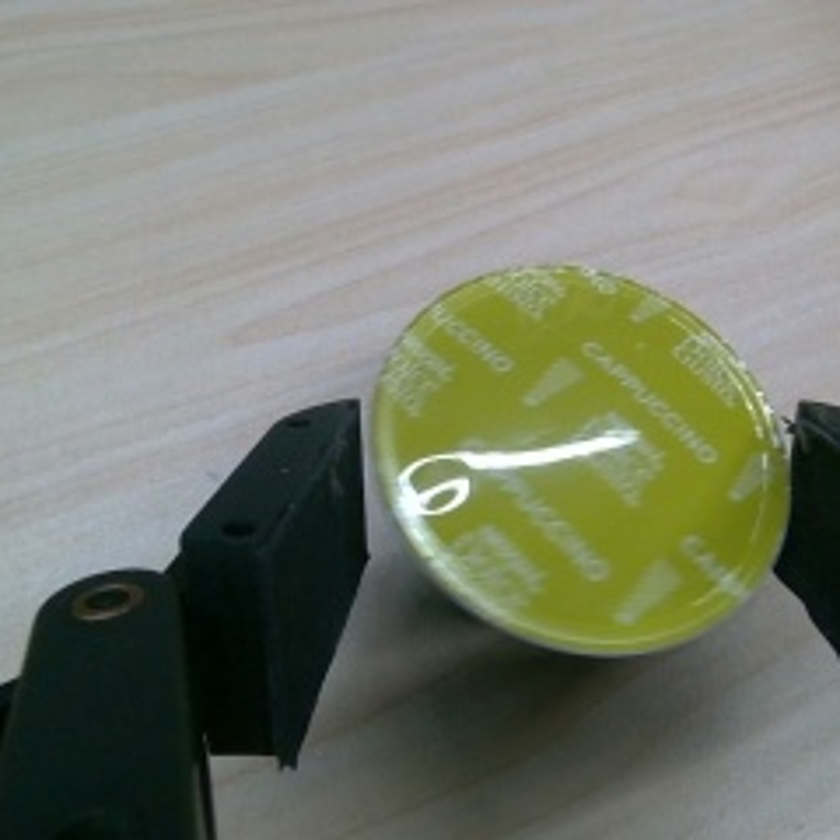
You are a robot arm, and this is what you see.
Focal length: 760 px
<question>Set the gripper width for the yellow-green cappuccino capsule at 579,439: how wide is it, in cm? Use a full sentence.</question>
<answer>To fit around the yellow-green cappuccino capsule at 579,439, the fingers should spread 4.6 centimetres.</answer>
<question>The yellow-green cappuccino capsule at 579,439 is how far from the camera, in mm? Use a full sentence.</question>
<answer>The yellow-green cappuccino capsule at 579,439 is at a depth of 82 millimetres.</answer>
